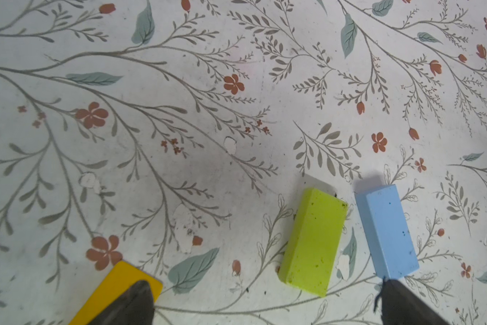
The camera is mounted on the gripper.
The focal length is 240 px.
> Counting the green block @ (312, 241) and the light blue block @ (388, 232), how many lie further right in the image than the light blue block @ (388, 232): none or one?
none
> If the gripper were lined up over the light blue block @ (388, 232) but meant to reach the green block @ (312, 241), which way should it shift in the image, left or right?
left
